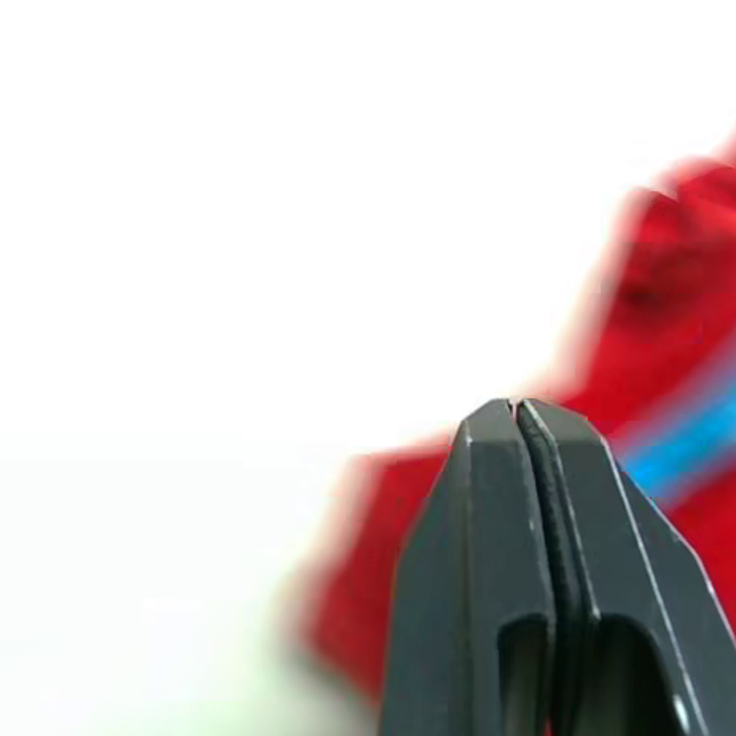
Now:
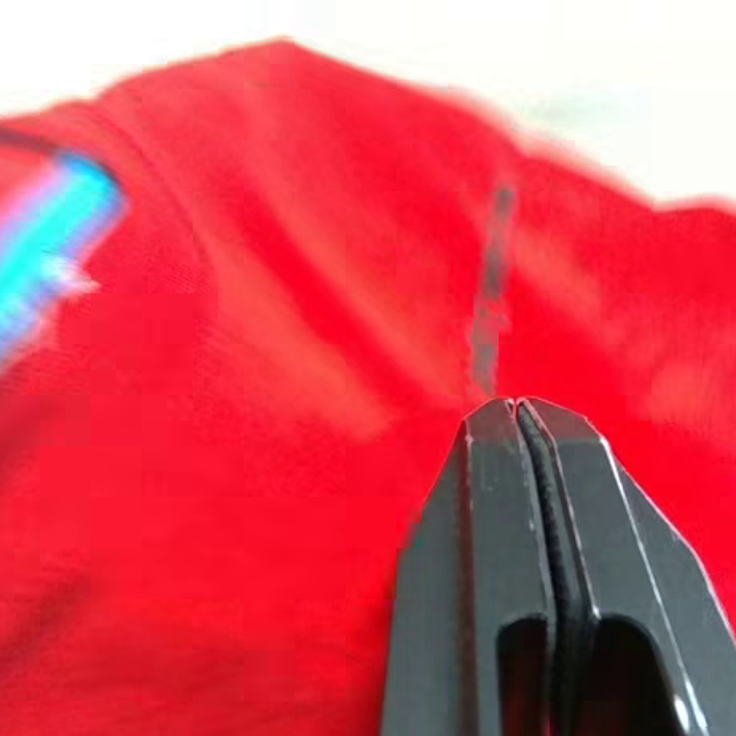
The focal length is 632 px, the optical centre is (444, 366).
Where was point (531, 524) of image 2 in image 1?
on the gripper
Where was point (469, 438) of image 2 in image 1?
on the gripper
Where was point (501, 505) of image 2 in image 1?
on the gripper
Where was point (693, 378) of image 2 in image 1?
out of view
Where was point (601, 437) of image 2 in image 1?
on the gripper
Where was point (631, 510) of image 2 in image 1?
on the gripper
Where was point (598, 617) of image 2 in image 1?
on the gripper
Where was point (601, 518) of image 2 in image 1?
on the gripper
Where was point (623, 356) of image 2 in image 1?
out of view
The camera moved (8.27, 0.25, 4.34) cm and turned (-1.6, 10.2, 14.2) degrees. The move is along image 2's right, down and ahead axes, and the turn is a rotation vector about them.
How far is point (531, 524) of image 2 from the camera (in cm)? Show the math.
In image 1: it moves with the camera, so can't triangulate
Depth by eye ≈ 6.5 cm
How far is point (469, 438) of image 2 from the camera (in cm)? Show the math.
In image 1: it moves with the camera, so can't triangulate
Depth by eye ≈ 7.6 cm
